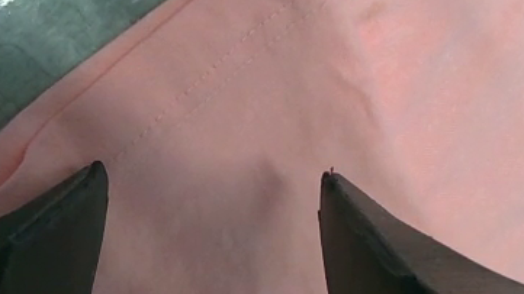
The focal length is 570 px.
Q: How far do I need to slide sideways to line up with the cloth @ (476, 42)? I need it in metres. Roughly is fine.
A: Approximately 0.10 metres right.
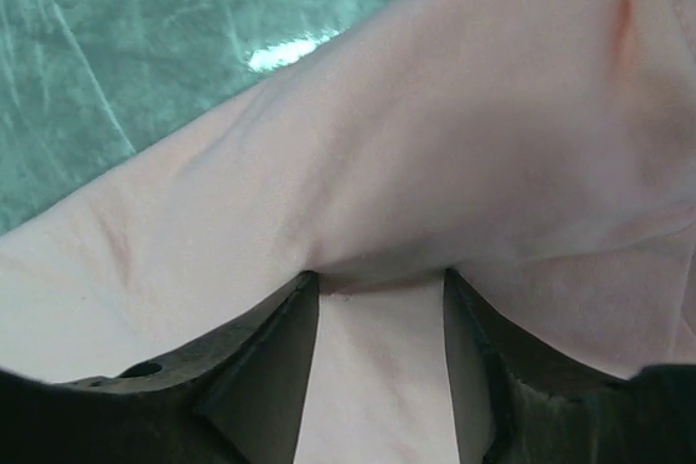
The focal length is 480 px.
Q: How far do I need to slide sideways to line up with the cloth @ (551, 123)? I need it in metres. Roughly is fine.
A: Approximately 0.04 metres right.
